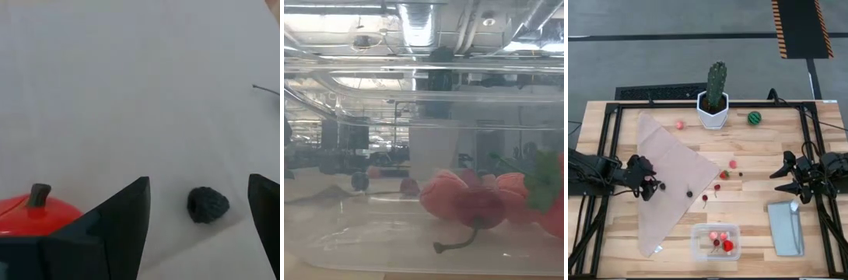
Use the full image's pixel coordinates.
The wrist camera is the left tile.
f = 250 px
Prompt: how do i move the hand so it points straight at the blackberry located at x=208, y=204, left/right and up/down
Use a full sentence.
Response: Lining the jaws up with the blackberry located at x=208, y=204 requires a translation of 1.1 cm to the right and 3.7 cm down.

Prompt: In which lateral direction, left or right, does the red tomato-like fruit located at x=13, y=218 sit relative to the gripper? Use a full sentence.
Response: Measured against the claw, the red tomato-like fruit located at x=13, y=218 lies left.

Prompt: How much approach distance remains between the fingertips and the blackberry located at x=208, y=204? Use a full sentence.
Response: Along the gripper's pointing direction, the blackberry located at x=208, y=204 lies ahead of the fingertips by 4.2 cm.

